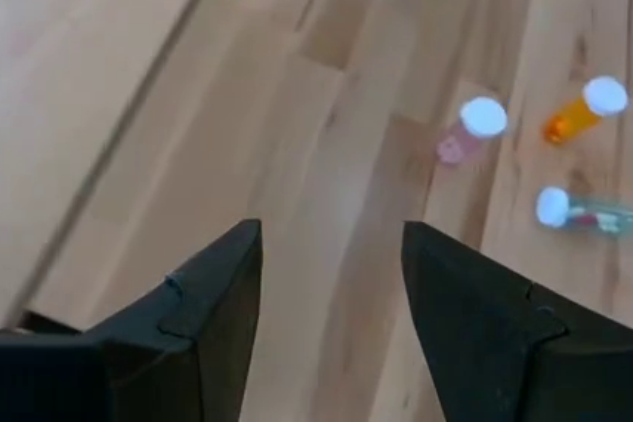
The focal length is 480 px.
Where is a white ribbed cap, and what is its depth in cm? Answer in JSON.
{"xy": [552, 199], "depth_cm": 33.2}
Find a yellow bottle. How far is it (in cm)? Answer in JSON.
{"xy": [601, 102], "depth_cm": 31.2}
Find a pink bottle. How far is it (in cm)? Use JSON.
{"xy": [479, 126], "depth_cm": 29.7}
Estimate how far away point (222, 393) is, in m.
0.069
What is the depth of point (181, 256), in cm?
30.8
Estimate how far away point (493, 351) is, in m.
0.069
